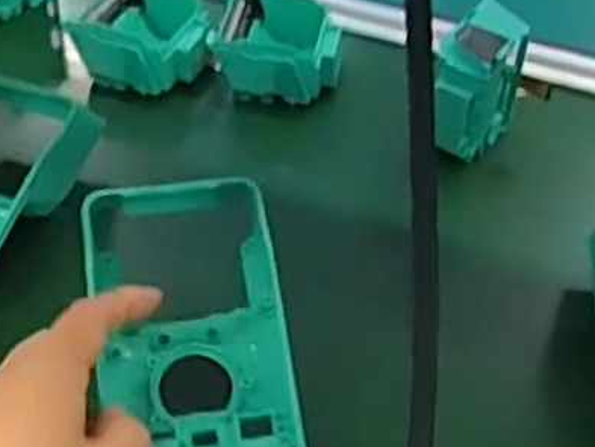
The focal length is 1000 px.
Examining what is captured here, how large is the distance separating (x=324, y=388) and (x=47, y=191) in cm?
18.4

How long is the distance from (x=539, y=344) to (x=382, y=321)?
0.086 m

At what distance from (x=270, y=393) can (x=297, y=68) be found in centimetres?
27.5

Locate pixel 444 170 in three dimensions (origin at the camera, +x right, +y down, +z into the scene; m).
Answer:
(0.090, -0.032, 0.613)

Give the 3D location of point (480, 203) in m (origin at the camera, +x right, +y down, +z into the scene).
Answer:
(0.106, -0.011, 0.580)

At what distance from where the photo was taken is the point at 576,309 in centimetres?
52.1

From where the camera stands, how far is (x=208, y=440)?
41.4 centimetres

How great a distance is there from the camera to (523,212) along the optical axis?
0.581m

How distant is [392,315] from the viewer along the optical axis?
1.672ft

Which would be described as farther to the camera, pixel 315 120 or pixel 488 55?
pixel 315 120

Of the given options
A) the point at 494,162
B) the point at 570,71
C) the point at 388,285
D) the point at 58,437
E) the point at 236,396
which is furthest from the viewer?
the point at 570,71

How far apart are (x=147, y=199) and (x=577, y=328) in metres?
0.233

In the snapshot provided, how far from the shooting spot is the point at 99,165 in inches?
23.72

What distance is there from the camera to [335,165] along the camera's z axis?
1.997ft

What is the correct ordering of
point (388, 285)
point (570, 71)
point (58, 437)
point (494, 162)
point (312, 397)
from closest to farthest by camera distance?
point (58, 437)
point (312, 397)
point (388, 285)
point (494, 162)
point (570, 71)

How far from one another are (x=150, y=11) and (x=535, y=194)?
0.934 ft

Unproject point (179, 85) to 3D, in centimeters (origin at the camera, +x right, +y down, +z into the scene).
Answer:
(-7.8, -9.1, 67.1)

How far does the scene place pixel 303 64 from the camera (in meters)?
0.643

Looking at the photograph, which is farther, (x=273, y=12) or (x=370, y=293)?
(x=273, y=12)

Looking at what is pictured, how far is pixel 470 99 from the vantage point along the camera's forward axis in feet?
1.902

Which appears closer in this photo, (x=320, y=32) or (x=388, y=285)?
(x=388, y=285)

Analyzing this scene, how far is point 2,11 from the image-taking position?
713mm

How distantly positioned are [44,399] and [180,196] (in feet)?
0.444
